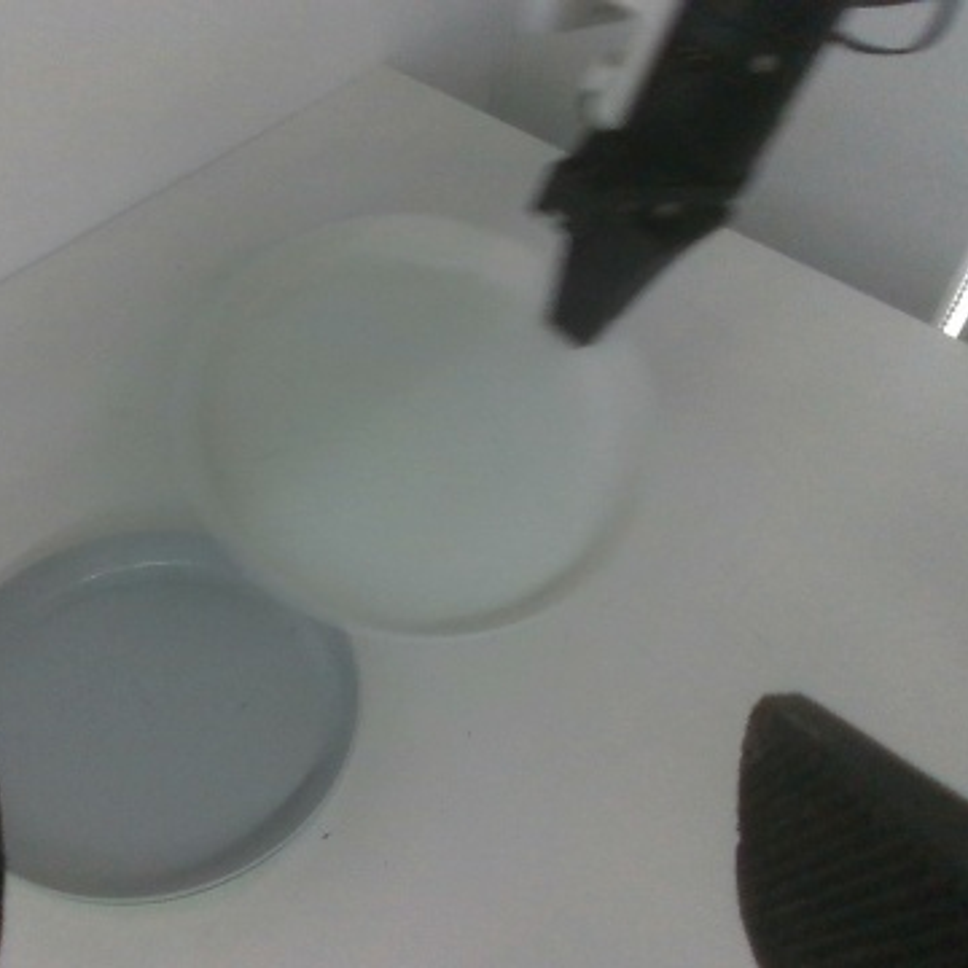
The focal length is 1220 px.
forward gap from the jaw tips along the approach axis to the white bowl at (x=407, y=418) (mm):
378
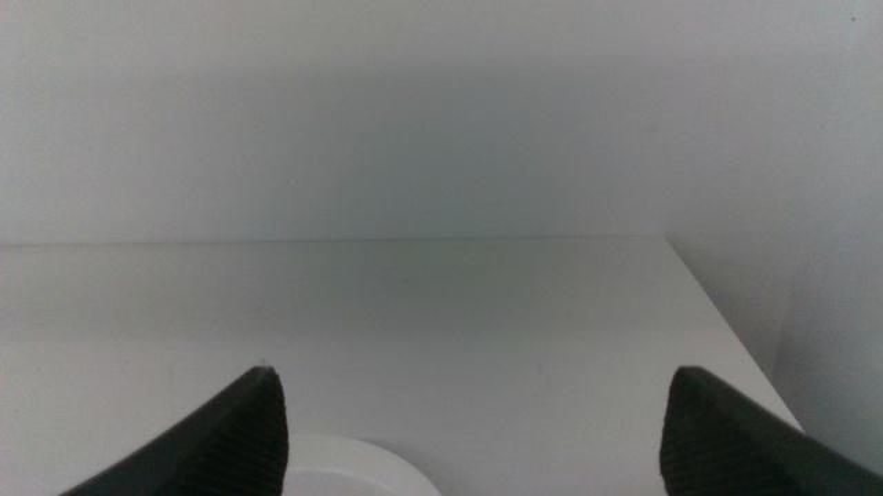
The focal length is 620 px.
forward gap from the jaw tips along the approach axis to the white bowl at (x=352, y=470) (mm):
193
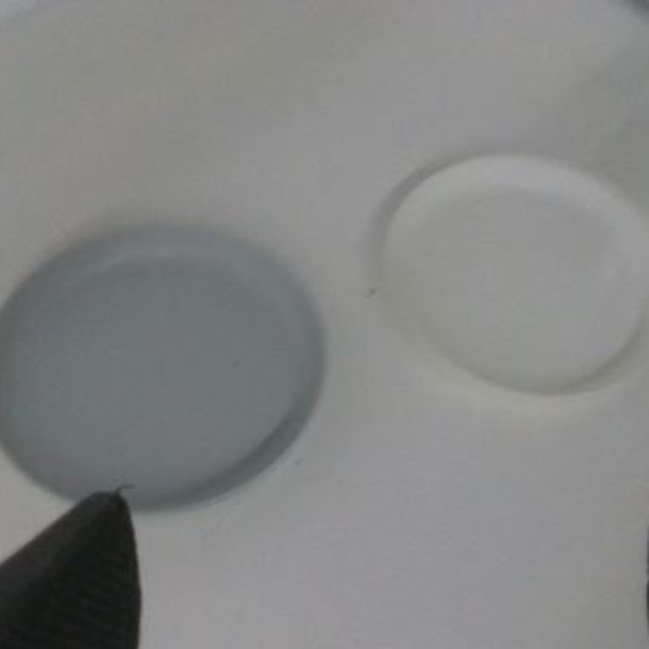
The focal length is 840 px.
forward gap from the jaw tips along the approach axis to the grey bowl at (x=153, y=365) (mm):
358
